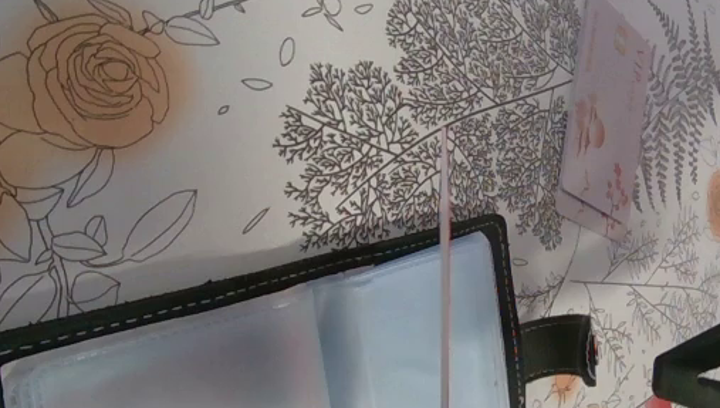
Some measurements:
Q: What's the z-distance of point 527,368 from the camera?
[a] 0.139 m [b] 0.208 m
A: [b]
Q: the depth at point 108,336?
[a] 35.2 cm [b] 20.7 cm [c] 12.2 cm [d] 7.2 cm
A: [c]
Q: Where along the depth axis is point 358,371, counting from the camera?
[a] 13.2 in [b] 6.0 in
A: [b]
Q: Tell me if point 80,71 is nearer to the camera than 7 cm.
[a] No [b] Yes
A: [a]
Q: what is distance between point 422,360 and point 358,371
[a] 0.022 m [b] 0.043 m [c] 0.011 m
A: [a]
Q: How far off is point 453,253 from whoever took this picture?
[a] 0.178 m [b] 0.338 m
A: [a]
